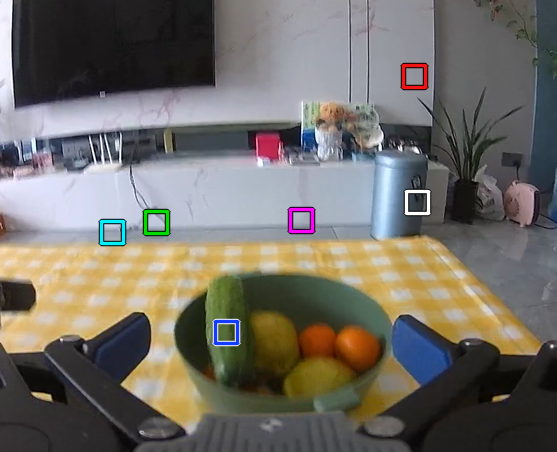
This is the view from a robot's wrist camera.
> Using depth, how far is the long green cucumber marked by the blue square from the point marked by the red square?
2.06 m
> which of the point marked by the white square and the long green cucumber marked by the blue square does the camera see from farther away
the point marked by the white square
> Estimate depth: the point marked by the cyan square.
1.87 m
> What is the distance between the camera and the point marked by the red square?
1.95 m
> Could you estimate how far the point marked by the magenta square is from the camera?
1.93 m
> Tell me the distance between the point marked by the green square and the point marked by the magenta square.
0.74 m
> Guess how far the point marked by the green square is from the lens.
1.90 m
